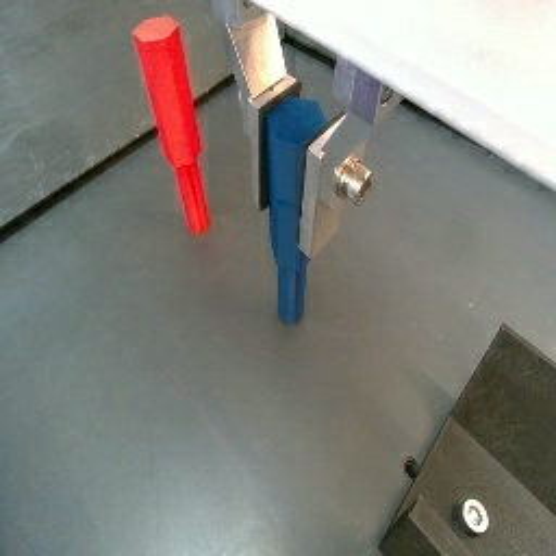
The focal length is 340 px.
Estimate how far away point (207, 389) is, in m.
0.18
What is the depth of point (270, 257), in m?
0.23
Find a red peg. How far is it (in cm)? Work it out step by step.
Location: (174, 122)
Edge pixels: (160, 129), (196, 120)
Size in pixels = sqrt((196 - 160)^2 + (129 - 120)^2) = 37 px
Physical size ≈ 2.0 cm
Distance = focal length * physical size / size in pixels = 340 * 2.0 / 37 = 18.4 cm
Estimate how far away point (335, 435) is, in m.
0.17
